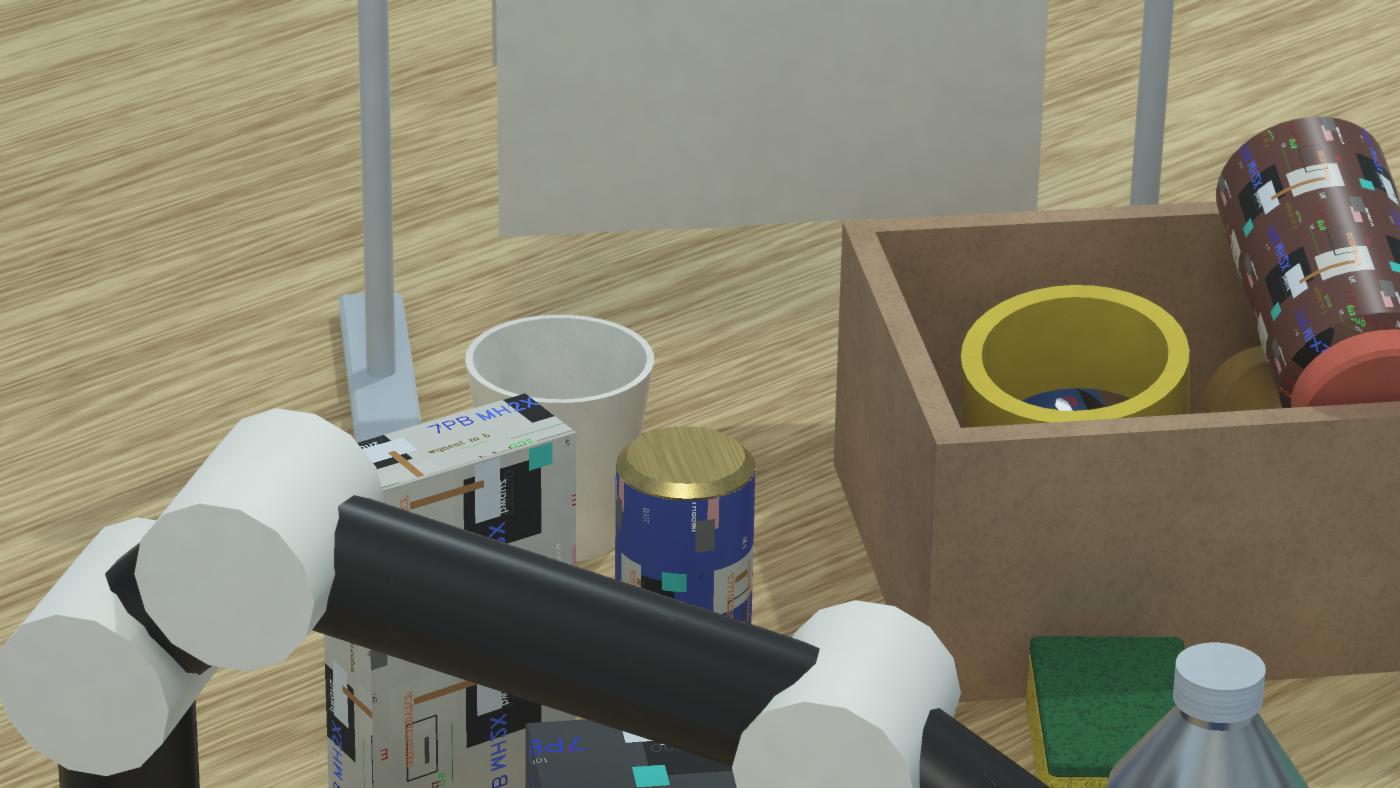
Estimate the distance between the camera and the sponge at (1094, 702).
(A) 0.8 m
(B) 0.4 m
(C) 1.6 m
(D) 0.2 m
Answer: (C) 1.6 m
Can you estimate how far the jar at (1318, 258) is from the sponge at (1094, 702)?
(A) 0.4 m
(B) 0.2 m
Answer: (B) 0.2 m
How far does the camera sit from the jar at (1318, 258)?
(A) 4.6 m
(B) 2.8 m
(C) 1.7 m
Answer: (C) 1.7 m
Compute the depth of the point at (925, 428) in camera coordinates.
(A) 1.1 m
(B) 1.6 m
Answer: (B) 1.6 m
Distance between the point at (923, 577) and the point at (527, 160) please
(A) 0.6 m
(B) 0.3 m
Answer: (B) 0.3 m
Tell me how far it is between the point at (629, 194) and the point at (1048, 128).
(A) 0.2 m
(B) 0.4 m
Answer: (B) 0.4 m
